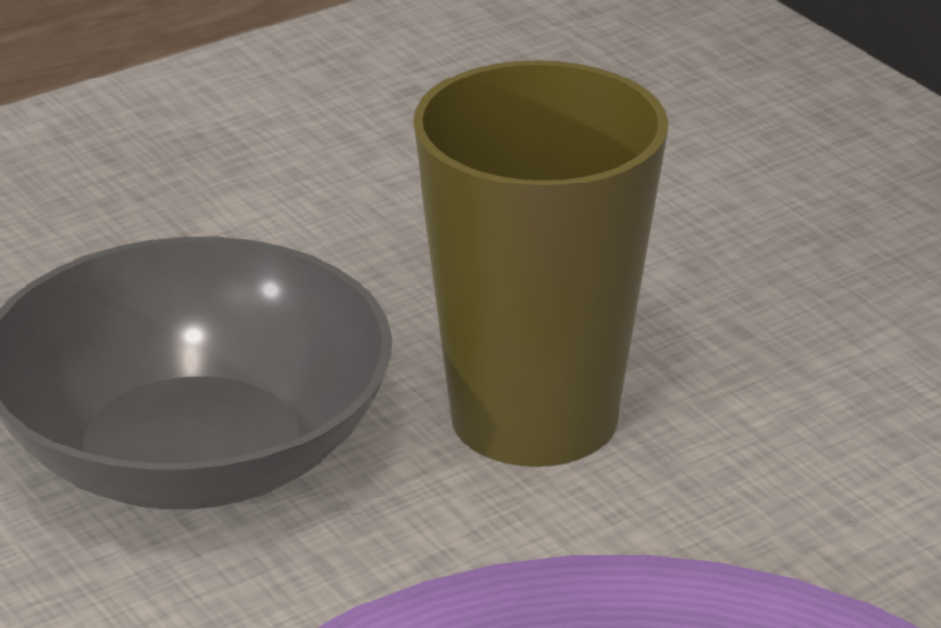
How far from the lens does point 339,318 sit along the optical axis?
0.86 metres

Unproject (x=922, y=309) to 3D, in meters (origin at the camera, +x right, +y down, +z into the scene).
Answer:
(0.153, -0.001, 0.916)

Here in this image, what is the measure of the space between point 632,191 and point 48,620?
209mm

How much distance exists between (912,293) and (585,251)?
0.18 m

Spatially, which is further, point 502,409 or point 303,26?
point 303,26

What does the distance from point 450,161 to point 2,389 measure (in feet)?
0.52

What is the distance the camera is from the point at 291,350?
0.87m

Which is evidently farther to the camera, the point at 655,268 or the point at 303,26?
the point at 303,26

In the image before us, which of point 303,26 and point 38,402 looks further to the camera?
point 303,26

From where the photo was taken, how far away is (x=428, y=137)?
32.05 inches

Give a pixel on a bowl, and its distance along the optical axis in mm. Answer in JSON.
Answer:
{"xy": [189, 369], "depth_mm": 875}

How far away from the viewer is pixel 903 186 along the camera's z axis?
984mm

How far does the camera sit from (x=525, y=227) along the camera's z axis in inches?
30.78

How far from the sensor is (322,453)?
80.2 cm

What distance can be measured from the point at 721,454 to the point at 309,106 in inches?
10.33

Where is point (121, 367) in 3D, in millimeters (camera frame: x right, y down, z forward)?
(-112, 17, 869)

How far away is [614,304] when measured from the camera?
81.1 cm

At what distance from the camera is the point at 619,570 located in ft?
2.54
